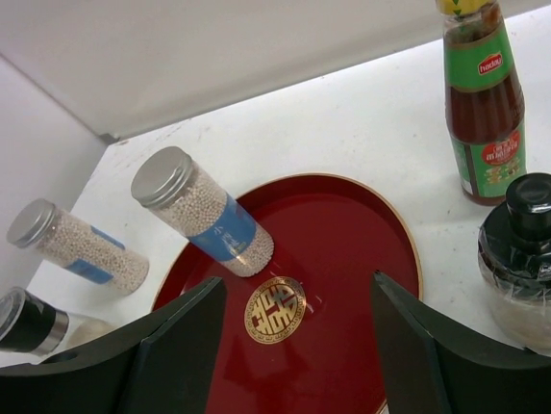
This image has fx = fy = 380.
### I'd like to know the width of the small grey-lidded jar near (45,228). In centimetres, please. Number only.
5.8

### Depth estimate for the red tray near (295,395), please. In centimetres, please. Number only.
32.0

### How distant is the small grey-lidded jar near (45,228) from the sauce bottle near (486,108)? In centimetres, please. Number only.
43.7

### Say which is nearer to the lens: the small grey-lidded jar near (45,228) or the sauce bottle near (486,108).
sauce bottle

